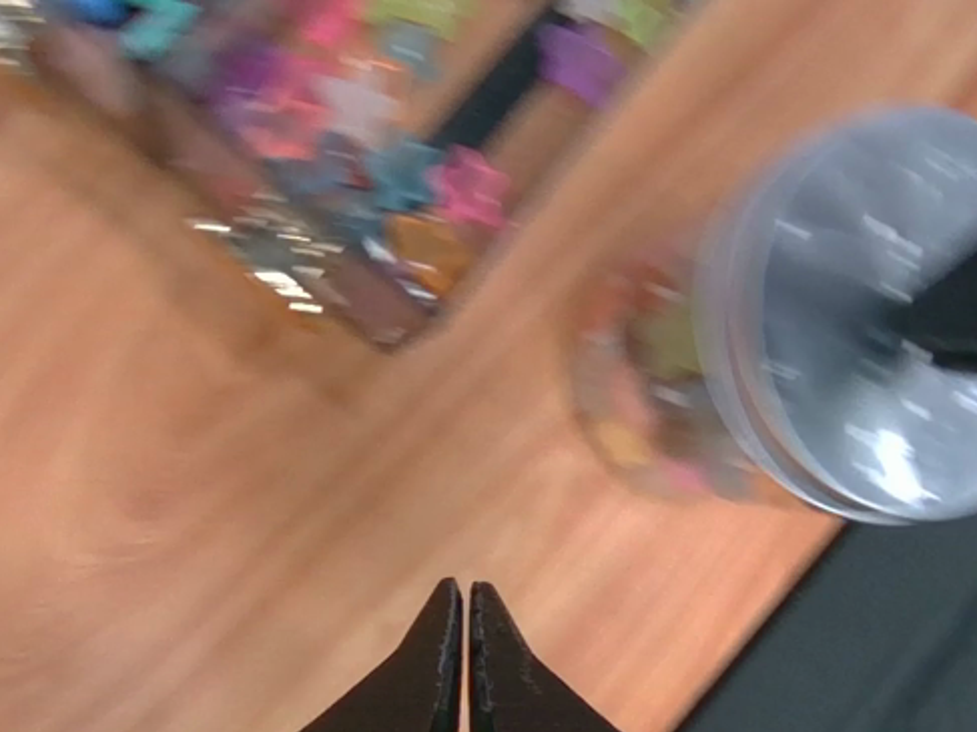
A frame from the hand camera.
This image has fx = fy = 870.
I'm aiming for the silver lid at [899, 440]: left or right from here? right
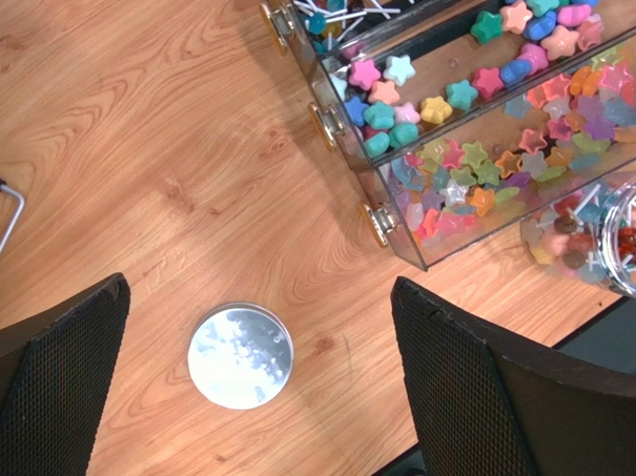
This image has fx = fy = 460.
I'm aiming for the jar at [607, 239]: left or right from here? right
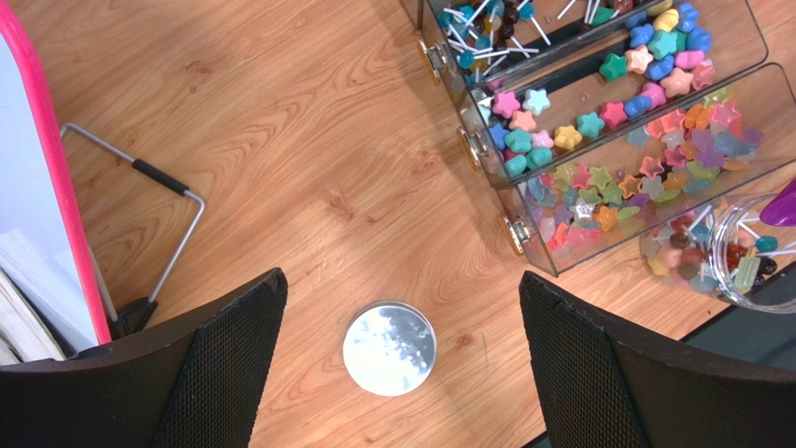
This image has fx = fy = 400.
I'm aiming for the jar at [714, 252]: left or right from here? right
